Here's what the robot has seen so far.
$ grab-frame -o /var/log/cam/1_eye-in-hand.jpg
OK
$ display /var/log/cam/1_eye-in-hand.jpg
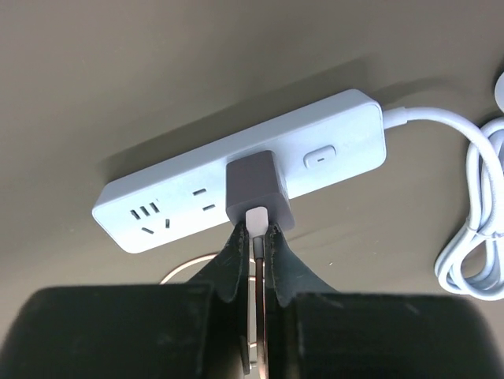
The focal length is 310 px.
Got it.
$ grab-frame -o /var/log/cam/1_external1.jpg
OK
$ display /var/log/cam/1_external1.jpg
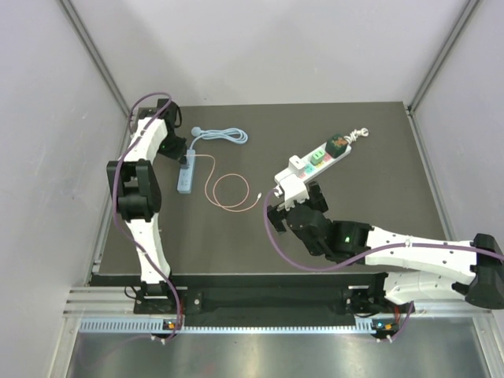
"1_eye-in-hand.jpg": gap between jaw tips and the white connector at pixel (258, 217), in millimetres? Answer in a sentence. The gap is 17 millimetres.
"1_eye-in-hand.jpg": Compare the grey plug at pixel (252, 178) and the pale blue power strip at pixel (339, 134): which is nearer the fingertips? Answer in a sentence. The grey plug — that one's closer.
